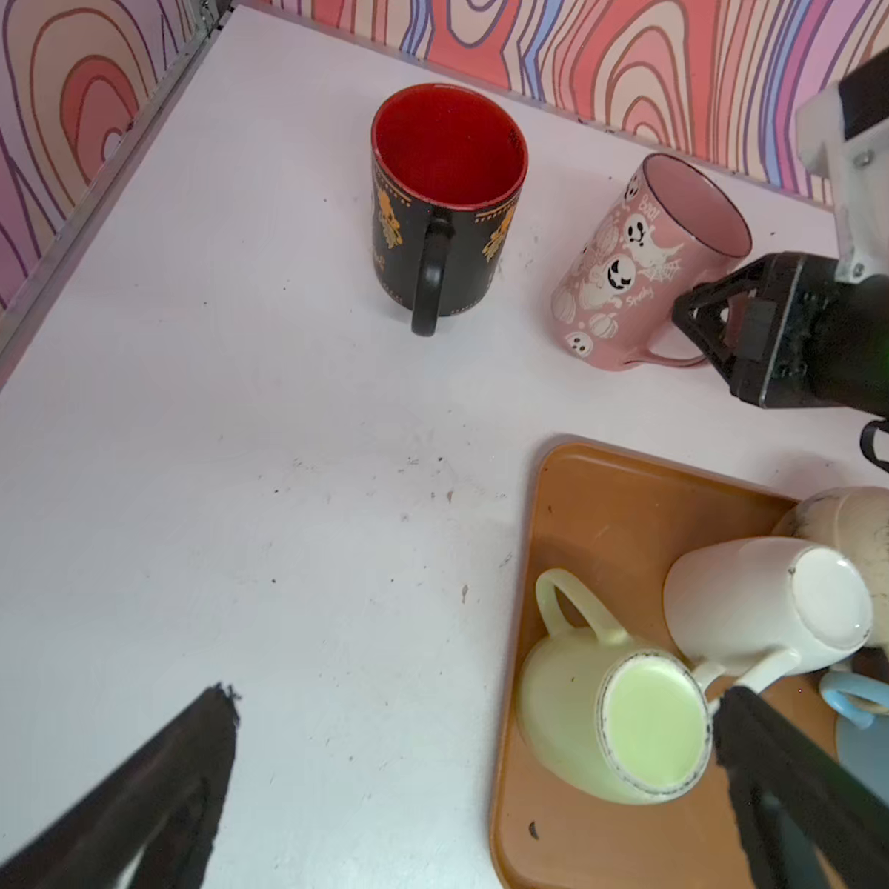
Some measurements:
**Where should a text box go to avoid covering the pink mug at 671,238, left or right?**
left

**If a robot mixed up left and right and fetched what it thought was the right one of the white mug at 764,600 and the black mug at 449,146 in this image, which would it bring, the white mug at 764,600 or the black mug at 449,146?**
the black mug

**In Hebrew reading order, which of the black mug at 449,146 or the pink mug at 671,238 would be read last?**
the black mug

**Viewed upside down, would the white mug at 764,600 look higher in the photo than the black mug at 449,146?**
yes

